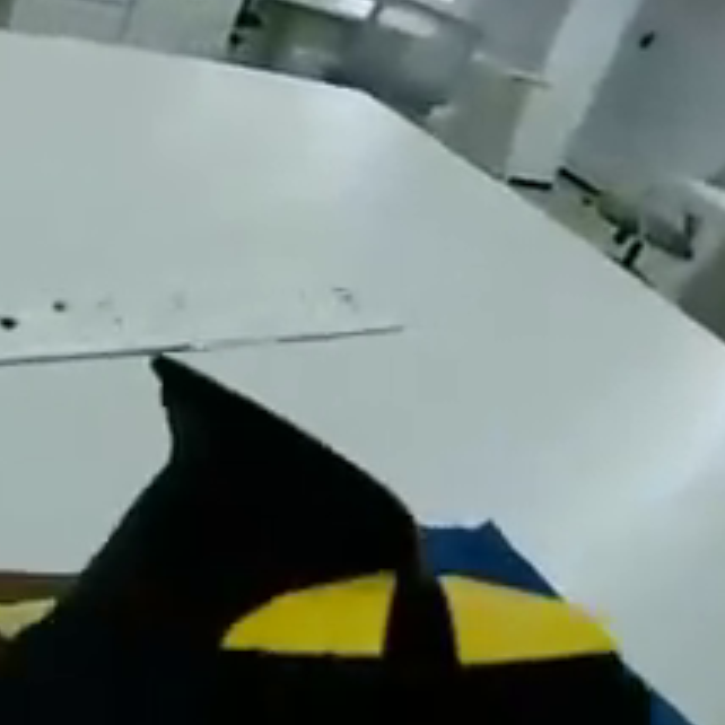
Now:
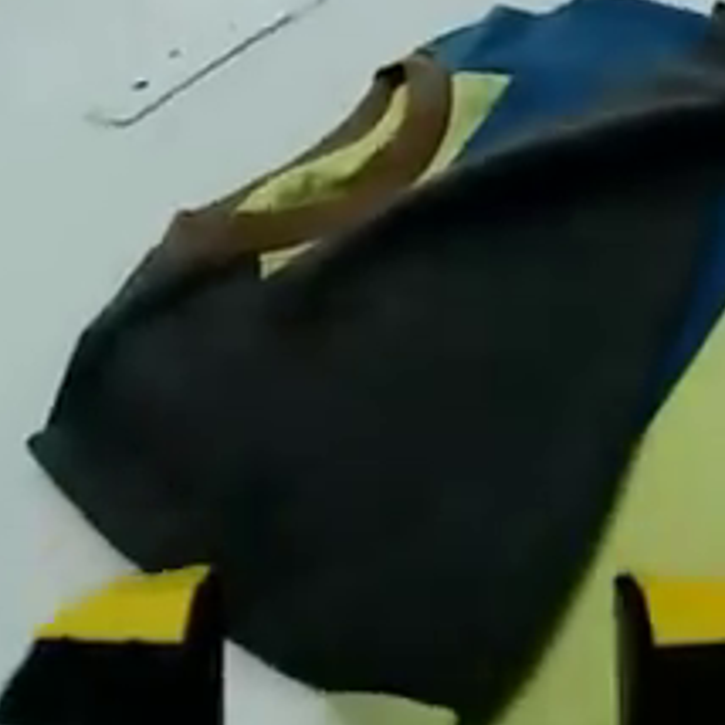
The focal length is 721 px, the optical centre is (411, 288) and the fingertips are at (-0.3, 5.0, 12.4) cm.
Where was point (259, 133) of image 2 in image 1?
[71, 496]
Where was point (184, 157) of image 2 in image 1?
out of view
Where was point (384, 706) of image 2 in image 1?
out of view
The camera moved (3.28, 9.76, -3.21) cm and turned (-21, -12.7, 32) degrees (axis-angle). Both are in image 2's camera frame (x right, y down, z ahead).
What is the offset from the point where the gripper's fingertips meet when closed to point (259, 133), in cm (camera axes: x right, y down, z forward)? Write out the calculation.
Same point in image 1: (71, 496)
Lens distortion: too large to triangulate
Depth ≈ 32.2 cm
Right of the camera ≈ -7.0 cm
Down from the camera ≈ -7.1 cm
From the fingertips = (right, down, depth) − fingertips = (-7.0, -7.1, 32.2) − (-0.3, 5.0, 12.4) = (-6.7, -12.1, 19.8) cm
Is that point where the fingertips would close? no
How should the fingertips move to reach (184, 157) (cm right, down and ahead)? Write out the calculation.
Same point in image 1: out of view, so can't triangulate
Depth ≈ 32.0 cm
Right of the camera ≈ -10.6 cm
Down from the camera ≈ -6.1 cm
From the fingertips = (right, down, depth) − fingertips = (-10.6, -6.1, 32.0) − (-0.3, 5.0, 12.4) = (-10.3, -11.1, 19.6) cm
Is that point where the fingertips would close? no
